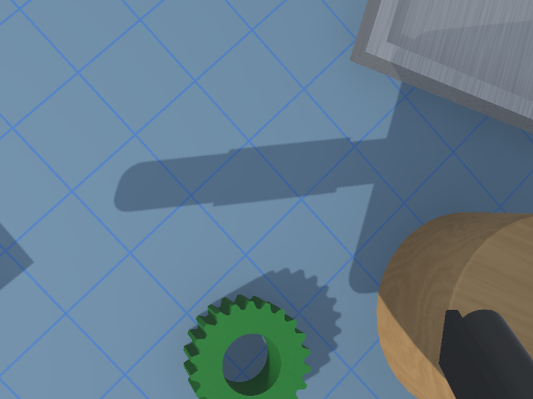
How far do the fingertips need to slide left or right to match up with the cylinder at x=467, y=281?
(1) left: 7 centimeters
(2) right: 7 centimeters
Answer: 2
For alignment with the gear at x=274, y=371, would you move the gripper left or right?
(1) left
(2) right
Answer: 2
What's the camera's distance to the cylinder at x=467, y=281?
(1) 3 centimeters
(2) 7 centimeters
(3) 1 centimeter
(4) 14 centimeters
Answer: 4
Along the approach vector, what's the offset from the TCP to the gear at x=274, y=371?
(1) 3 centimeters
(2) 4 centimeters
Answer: 2
